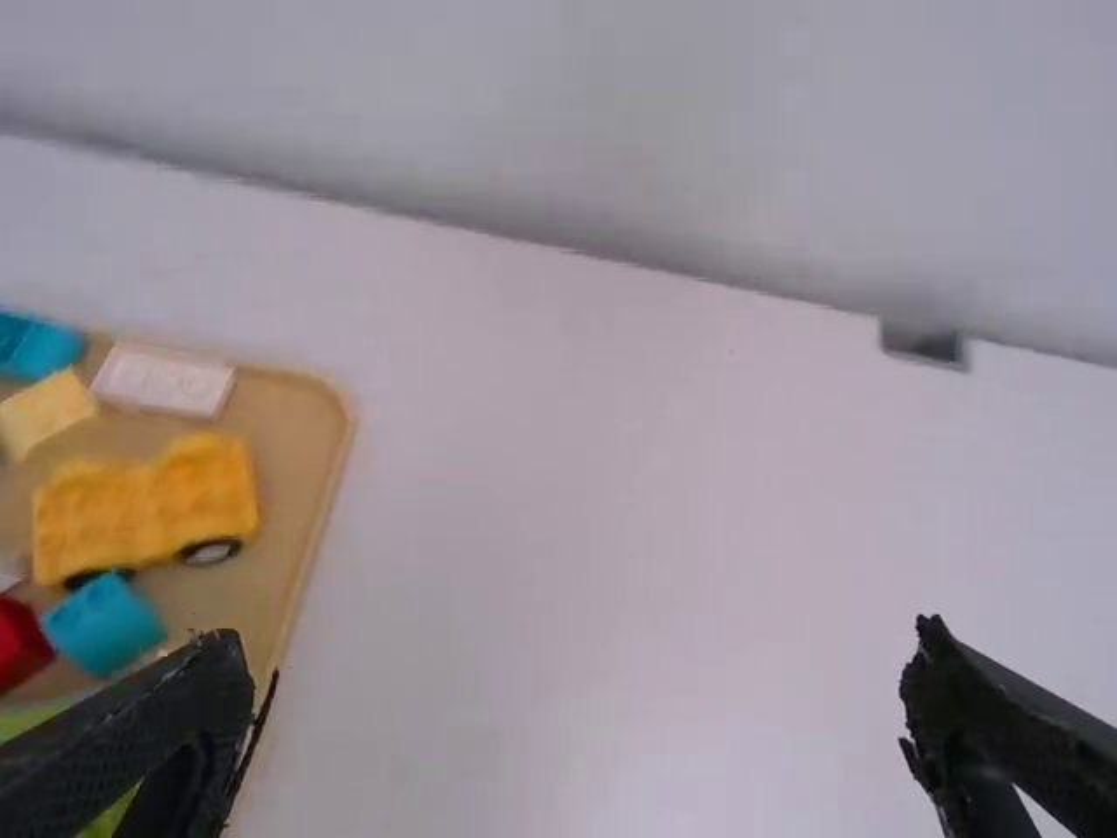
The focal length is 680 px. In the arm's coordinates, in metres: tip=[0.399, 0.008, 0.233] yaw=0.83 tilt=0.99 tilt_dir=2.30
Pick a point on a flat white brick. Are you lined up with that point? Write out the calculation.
Flat white brick: at (163, 379)
Going straight down, the gripper lands at: (494, 778)
Error right in the picture ~ -0.188 m
Error up in the picture ~ 0.188 m
Picture right, in the arm's axes = (cos(yaw), sin(yaw)) = (cos(0.83), sin(0.83)) = (0.675, 0.738)
Picture up, in the arm's axes = (-sin(yaw), cos(yaw)) = (-0.738, 0.675)
Move = error right * picture right + error up * picture up = -0.188 * (0.675, 0.738) + 0.188 * (-0.738, 0.675) = (-0.266, -0.012) m
Target = tip + move = (0.399, 0.008) + (-0.266, -0.012) = (0.133, -0.004) m
Distance to move = sqrt((-0.266)**2 + (-0.012)**2) = 0.266 m
Lined up (within 0.02 m)? 0.266 >= 0.02, so no
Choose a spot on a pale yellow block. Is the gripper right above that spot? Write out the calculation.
Pale yellow block: at (44, 414)
Going straight down, the gripper lands at: (494, 778)
Error right in the picture ~ -0.232 m
Error up in the picture ~ 0.158 m
Picture right, in the arm's axes = (cos(yaw), sin(yaw)) = (cos(0.83), sin(0.83)) = (0.675, 0.738)
Picture up, in the arm's axes = (-sin(yaw), cos(yaw)) = (-0.738, 0.675)
Move = error right * picture right + error up * picture up = -0.232 * (0.675, 0.738) + 0.158 * (-0.738, 0.675) = (-0.273, -0.065) m
Target = tip + move = (0.399, 0.008) + (-0.273, -0.065) = (0.126, -0.057) m
Distance to move = sqrt((-0.273)**2 + (-0.065)**2) = 0.281 m
Lined up (within 0.02 m)? 0.281 >= 0.02, so no
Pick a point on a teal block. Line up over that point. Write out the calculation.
Teal block: at (105, 624)
Going straight down, the gripper lands at: (494, 778)
Error right in the picture ~ -0.172 m
Error up in the picture ~ 0.057 m
Picture right, in the arm's axes = (cos(yaw), sin(yaw)) = (cos(0.83), sin(0.83)) = (0.675, 0.738)
Picture up, in the arm's axes = (-sin(yaw), cos(yaw)) = (-0.738, 0.675)
Move = error right * picture right + error up * picture up = -0.172 * (0.675, 0.738) + 0.057 * (-0.738, 0.675) = (-0.158, -0.088) m
Target = tip + move = (0.399, 0.008) + (-0.158, -0.088) = (0.241, -0.080) m
Distance to move = sqrt((-0.158)**2 + (-0.088)**2) = 0.181 m
Lined up to begin with (within 0.02 m)? 0.181 >= 0.02, so no
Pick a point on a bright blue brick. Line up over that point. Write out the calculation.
Bright blue brick: at (34, 346)
Going straight down, the gripper lands at: (494, 778)
Error right in the picture ~ -0.250 m
Error up in the picture ~ 0.196 m
Picture right, in the arm's axes = (cos(yaw), sin(yaw)) = (cos(0.83), sin(0.83)) = (0.675, 0.738)
Picture up, in the arm's axes = (-sin(yaw), cos(yaw)) = (-0.738, 0.675)
Move = error right * picture right + error up * picture up = -0.250 * (0.675, 0.738) + 0.196 * (-0.738, 0.675) = (-0.313, -0.052) m
Target = tip + move = (0.399, 0.008) + (-0.313, -0.052) = (0.086, -0.044) m
Distance to move = sqrt((-0.313)**2 + (-0.052)**2) = 0.317 m
Lined up to begin with (within 0.02 m)? 0.317 >= 0.02, so no
